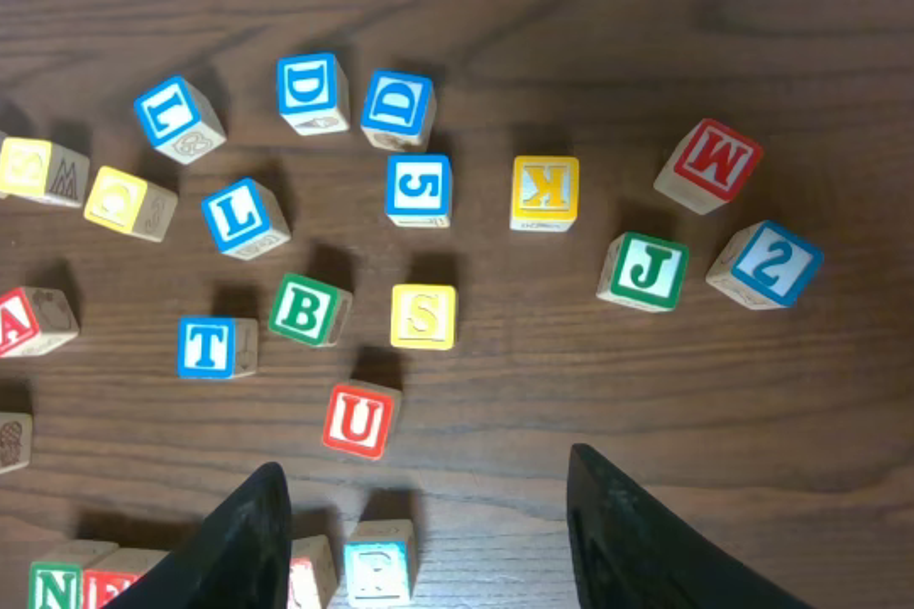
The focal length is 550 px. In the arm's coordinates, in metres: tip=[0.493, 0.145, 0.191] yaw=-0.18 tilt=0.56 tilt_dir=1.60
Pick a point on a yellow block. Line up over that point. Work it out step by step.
Yellow block: at (423, 303)
Spot straight below the gripper: (463, 411)
Gap right in the picture ≈ -0.017 m
Gap up in the picture ≈ 0.053 m
Picture right, in the arm's axes = (cos(yaw), sin(yaw)) = (cos(-0.18), sin(-0.18)) = (0.984, -0.179)
Picture up, in the arm's axes = (-sin(yaw), cos(yaw)) = (0.179, 0.984)
Move = gap right × picture right + gap up × picture up = -0.017 × (0.984, -0.179) + 0.053 × (0.179, 0.984) = (-0.007, 0.055) m
Target = tip + move = (0.493, 0.145) + (-0.007, 0.055) = (0.486, 0.200) m
Length of the move = √((-0.007)² + 0.055²) = 0.055 m
Already lined up (within 0.02 m)? 0.055 ≥ 0.02, so no
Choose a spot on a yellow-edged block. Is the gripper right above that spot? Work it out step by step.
Yellow-edged block: at (544, 175)
Spot straight below the gripper: (463, 411)
Gap right in the picture ≈ 0.040 m
Gap up in the picture ≈ 0.112 m
Picture right, in the arm's axes = (cos(yaw), sin(yaw)) = (cos(-0.18), sin(-0.18)) = (0.984, -0.179)
Picture up, in the arm's axes = (-sin(yaw), cos(yaw)) = (0.179, 0.984)
Move = gap right × picture right + gap up × picture up = 0.040 × (0.984, -0.179) + 0.112 × (0.179, 0.984) = (0.059, 0.103) m
Target = tip + move = (0.493, 0.145) + (0.059, 0.103) = (0.552, 0.248) m
Length of the move = √(0.059² + 0.103²) = 0.119 m
Lined up (within 0.02 m)? 0.119 ≥ 0.02, so no
